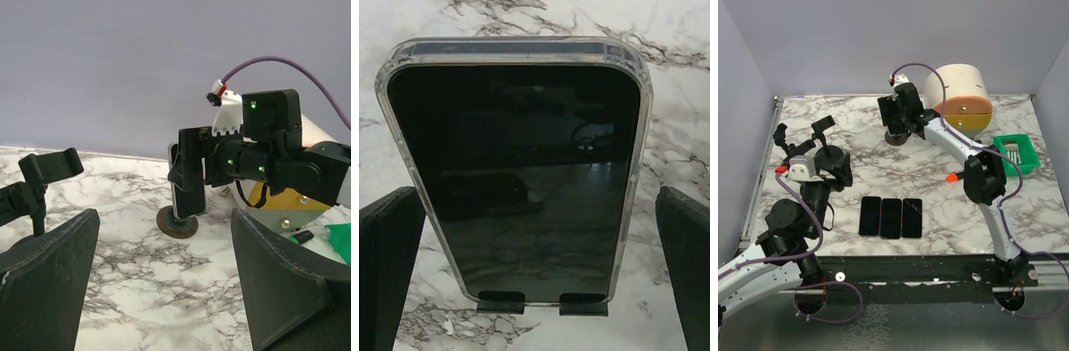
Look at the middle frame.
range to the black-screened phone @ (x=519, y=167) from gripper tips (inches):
1
